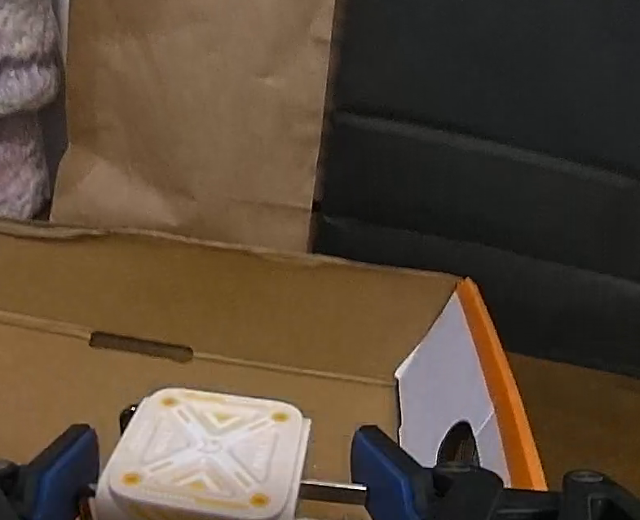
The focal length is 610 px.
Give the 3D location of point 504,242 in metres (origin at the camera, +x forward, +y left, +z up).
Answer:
(0.352, -0.110, 0.011)

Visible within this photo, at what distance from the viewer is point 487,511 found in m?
0.08

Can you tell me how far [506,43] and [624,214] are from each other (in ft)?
0.40

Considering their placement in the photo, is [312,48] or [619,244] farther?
[312,48]

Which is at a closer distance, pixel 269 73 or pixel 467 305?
pixel 467 305

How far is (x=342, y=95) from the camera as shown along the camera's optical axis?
0.33 m

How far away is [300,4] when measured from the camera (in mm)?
361

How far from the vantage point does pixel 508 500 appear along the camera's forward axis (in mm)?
91

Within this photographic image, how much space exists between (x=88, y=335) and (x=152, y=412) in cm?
20.9

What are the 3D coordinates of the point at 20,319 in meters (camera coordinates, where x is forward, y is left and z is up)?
(0.312, 0.168, -0.033)

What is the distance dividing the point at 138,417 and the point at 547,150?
0.28m

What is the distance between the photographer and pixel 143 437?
4.64 inches

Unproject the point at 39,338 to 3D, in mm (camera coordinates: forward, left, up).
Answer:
(305, 153, -43)

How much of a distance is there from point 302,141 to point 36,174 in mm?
216

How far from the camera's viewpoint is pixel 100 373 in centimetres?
29.0

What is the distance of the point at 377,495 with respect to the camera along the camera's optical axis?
11.4cm

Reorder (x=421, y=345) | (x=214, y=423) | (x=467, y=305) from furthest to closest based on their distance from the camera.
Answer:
(x=421, y=345) → (x=467, y=305) → (x=214, y=423)

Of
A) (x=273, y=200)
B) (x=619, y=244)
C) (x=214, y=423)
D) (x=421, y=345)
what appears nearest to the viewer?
(x=214, y=423)

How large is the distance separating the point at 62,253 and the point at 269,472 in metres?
0.23

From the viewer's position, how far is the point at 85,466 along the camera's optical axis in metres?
0.12

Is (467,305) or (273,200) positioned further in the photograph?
(273,200)

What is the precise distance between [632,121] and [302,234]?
223 millimetres

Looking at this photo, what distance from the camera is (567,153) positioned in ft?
1.07
